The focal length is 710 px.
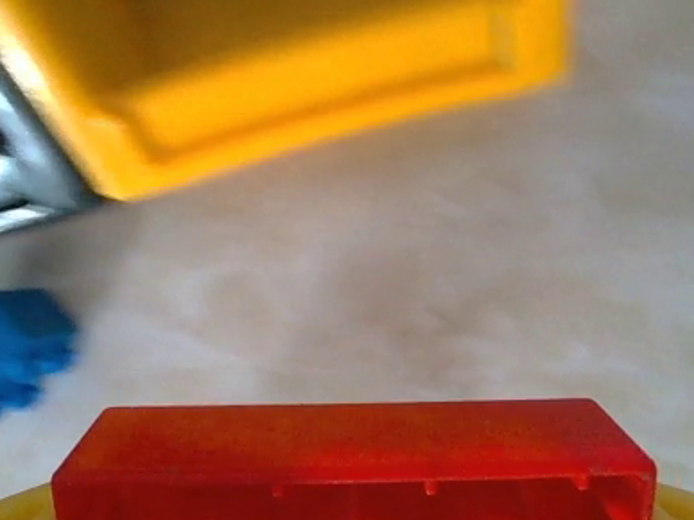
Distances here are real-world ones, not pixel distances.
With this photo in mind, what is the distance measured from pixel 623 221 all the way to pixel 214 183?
0.12 metres

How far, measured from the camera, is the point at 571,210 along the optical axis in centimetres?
19.6

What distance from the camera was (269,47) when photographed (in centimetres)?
16.2

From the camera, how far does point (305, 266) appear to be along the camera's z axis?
20.6 cm

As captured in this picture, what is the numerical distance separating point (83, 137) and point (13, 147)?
0.063 feet

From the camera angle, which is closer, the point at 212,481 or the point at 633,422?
the point at 212,481

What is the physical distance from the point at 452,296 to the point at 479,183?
0.107ft

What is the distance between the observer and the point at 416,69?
0.17 metres

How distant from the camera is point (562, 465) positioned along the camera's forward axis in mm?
72

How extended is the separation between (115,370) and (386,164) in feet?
0.34

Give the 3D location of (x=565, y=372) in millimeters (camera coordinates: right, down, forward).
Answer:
(60, 31, 195)

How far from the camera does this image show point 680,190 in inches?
7.57

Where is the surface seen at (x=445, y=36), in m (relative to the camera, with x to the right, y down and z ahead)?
(0.023, -0.051, 0.162)

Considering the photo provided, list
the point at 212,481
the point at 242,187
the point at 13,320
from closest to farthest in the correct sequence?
the point at 212,481 → the point at 13,320 → the point at 242,187

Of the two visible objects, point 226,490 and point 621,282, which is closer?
point 226,490

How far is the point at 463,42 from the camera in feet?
0.53

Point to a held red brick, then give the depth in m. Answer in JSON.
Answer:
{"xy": [354, 513], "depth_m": 0.074}

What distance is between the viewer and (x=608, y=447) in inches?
2.96
